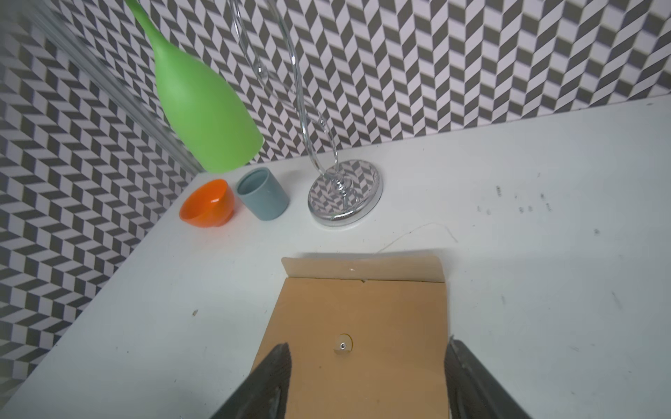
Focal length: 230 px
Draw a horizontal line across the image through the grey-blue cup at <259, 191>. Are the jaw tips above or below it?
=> below
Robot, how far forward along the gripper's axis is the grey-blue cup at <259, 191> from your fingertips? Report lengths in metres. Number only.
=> 0.337
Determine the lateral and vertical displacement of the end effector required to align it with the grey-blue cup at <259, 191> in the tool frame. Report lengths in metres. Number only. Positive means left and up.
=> [0.167, -0.063]
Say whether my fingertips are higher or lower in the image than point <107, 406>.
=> higher
